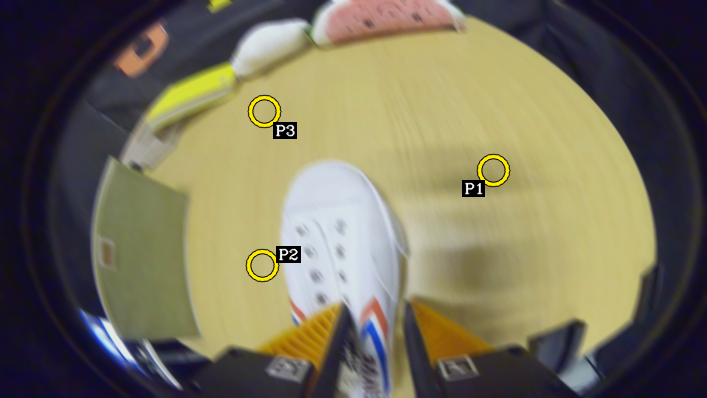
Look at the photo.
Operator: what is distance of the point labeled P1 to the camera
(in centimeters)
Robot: ~15.2 cm
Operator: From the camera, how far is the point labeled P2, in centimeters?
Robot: ~20.0 cm
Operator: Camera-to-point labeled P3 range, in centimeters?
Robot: ~29.8 cm
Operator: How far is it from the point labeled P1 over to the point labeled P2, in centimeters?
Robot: ~23.8 cm
